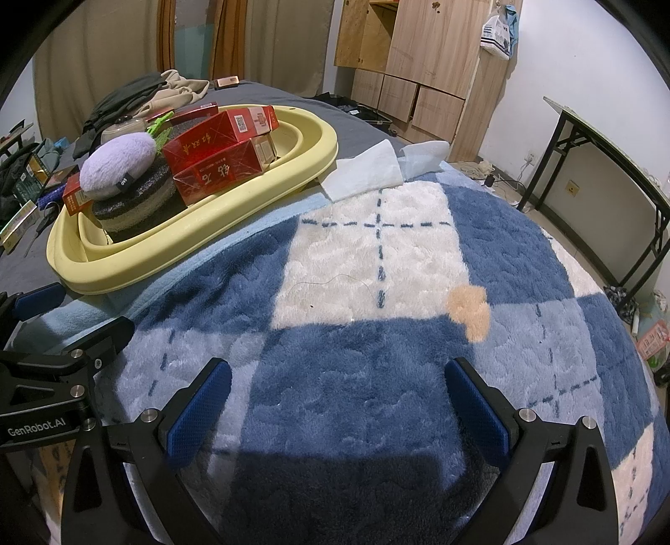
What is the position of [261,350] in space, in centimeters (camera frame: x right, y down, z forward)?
(-3.4, 2.8, 10.9)

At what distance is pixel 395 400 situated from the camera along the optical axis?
0.316ft

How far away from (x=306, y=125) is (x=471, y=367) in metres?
0.225

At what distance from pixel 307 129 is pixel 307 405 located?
0.702 ft

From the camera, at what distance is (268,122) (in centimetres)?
16.1

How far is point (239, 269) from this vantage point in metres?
0.132

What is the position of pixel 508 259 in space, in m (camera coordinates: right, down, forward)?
(0.114, -0.018, 0.147)

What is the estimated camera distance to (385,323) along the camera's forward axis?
0.390ft

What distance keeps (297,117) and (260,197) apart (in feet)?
0.442

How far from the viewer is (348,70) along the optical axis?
5.237 ft

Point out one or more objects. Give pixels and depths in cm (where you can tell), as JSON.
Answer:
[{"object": "dark striped roll", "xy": [143, 206], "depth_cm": 12.2}, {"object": "folding table", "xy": [607, 143]}, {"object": "wooden wardrobe", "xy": [419, 63]}, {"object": "pale yellow basin", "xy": [268, 185], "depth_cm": 13.9}]

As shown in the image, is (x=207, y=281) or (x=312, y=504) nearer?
(x=312, y=504)

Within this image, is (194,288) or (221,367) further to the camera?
(194,288)

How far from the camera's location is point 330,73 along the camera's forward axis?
64.17 inches

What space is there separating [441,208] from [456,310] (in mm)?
89

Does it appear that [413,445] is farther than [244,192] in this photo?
No

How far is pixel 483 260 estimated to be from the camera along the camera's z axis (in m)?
0.145

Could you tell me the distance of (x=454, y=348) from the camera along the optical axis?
110 millimetres
